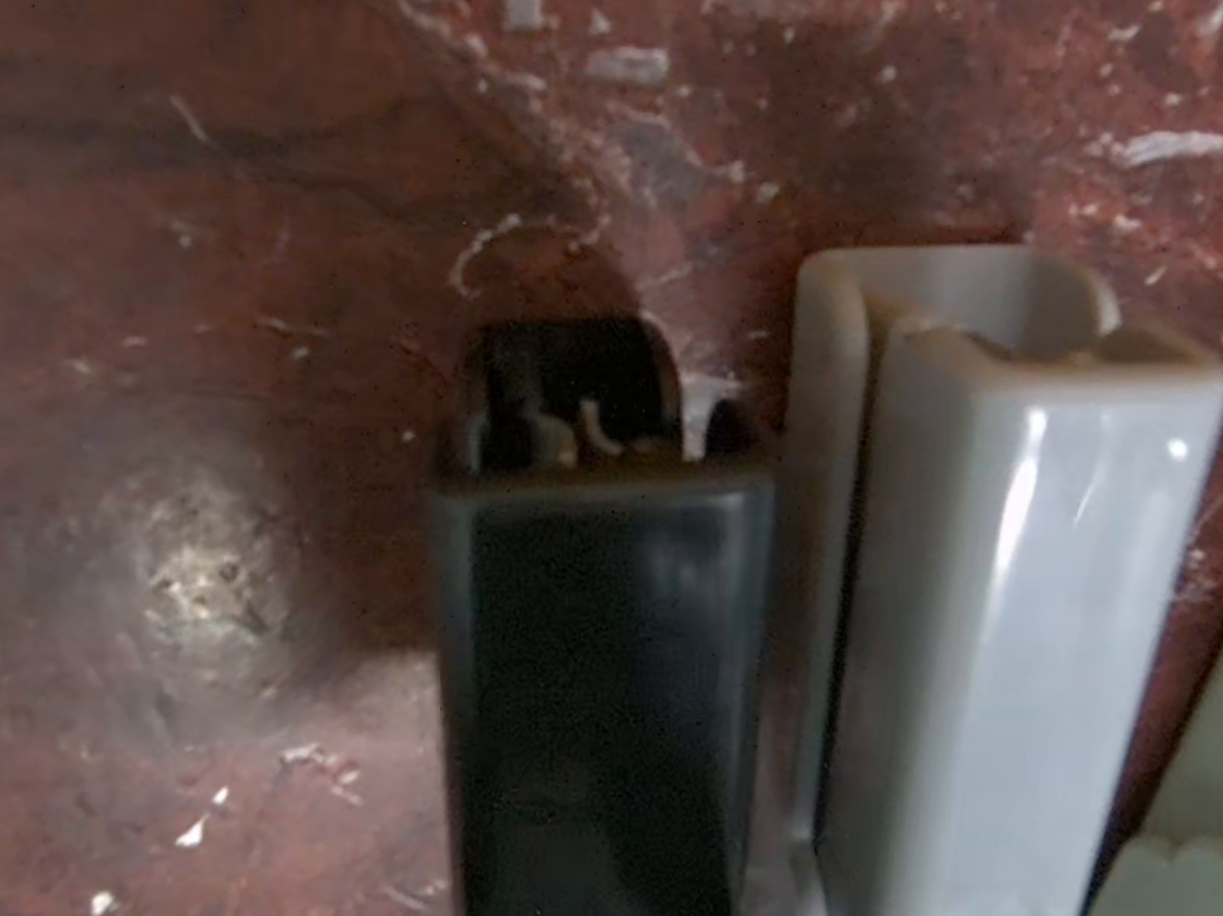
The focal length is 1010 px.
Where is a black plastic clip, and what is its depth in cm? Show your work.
Position in the image: (592, 724)
Edges: (453, 825), (744, 833)
Size in pixels = sqrt((744 - 453)**2 + (833 - 825)**2) = 291 px
Actual size ~ 2.5 cm
Distance from the camera = focal length * actual size / size in pixels = 1010 * 2.5 / 291 = 8.7 cm
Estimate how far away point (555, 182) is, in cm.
10.0
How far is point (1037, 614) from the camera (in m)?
0.08
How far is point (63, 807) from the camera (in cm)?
12.0
